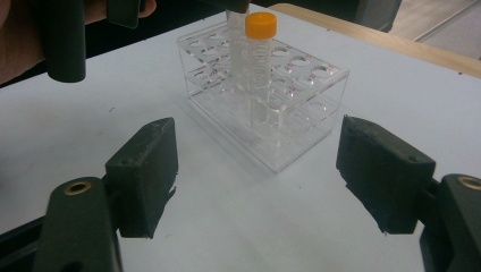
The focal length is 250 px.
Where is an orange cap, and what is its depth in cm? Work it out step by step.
Pixel: (261, 20)
Edges: (245, 26), (276, 26)
Apparent size = 276 − 245 = 31 px
Physical size ≈ 2.0 cm
Distance from the camera = focal length × physical size ÷ apparent size = 250 × 2.0 ÷ 31 = 16.1 cm
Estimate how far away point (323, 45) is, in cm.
38.3
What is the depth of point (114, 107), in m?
0.30
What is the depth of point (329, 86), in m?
0.19
